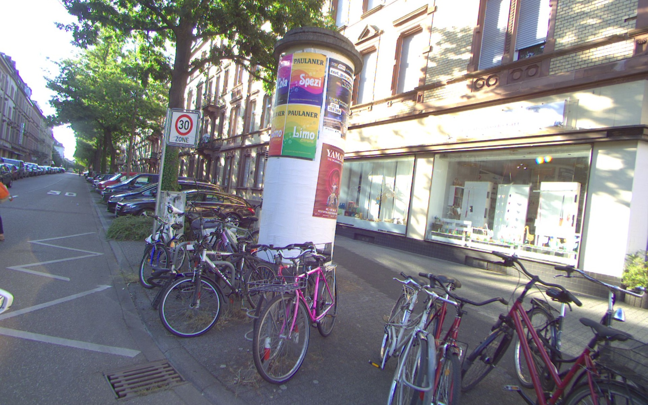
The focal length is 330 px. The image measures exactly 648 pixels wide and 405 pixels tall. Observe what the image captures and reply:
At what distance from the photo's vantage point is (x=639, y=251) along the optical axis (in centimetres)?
684

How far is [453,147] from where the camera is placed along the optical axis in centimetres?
986

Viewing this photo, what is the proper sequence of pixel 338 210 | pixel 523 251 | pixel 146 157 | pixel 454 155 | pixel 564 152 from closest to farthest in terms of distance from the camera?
1. pixel 338 210
2. pixel 564 152
3. pixel 523 251
4. pixel 454 155
5. pixel 146 157

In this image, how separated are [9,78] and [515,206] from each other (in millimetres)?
75835

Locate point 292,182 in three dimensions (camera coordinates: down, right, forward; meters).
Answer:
(-0.47, -0.55, 5.57)

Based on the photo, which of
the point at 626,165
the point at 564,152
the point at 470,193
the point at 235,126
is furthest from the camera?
the point at 235,126

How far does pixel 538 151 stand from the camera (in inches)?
359

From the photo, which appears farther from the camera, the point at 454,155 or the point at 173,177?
the point at 454,155

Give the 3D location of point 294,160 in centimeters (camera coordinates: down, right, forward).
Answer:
(-82, -51, 556)

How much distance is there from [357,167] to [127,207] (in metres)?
8.79

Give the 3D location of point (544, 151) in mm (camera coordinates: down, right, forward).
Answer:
(-1581, 5963, 9057)

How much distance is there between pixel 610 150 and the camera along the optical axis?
714cm

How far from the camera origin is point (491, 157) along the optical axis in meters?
9.39

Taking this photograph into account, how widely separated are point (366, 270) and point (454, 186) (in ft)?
17.3

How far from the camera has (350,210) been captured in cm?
1408

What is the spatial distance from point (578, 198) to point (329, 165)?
6.58 metres

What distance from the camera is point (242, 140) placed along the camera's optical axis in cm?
2390

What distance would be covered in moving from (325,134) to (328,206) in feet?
3.83

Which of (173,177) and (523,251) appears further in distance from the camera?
(173,177)

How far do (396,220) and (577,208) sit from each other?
18.0 feet

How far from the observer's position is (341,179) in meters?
6.11

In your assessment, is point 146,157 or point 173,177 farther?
point 146,157

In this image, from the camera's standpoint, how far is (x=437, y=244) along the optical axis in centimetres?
1019
